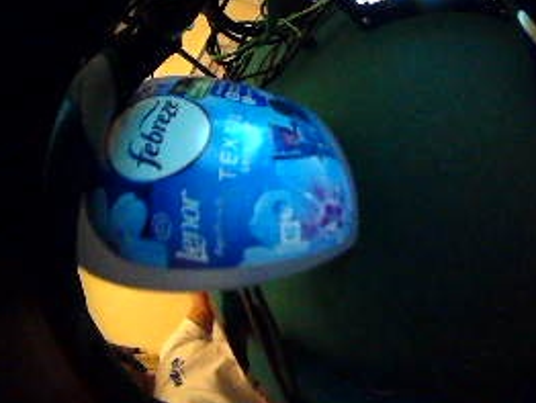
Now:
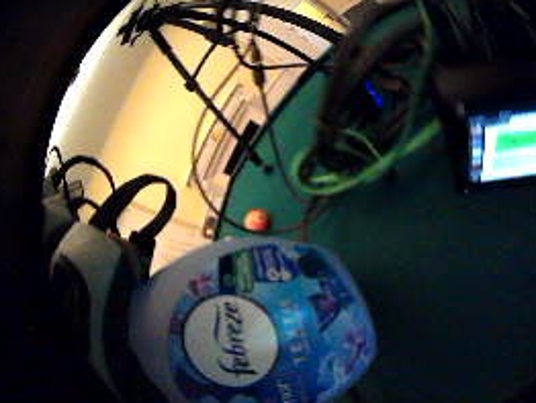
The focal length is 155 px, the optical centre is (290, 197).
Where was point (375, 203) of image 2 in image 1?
[299, 70]
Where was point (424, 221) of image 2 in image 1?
[334, 61]
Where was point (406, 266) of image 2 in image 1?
[319, 105]
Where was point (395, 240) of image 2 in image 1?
[311, 88]
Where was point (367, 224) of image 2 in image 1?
[293, 88]
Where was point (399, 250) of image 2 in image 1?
[314, 94]
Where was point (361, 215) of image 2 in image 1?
[289, 85]
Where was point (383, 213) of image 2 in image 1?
[304, 73]
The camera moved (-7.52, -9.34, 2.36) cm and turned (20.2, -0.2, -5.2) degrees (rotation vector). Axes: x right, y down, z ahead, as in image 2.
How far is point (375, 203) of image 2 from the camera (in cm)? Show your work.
Same point in image 1: (299, 70)
Lens distortion: too large to triangulate
Depth ~ 16.3 cm
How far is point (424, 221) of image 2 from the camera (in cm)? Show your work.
Same point in image 1: (334, 61)
Lens distortion: too large to triangulate
Depth ~ 11.0 cm
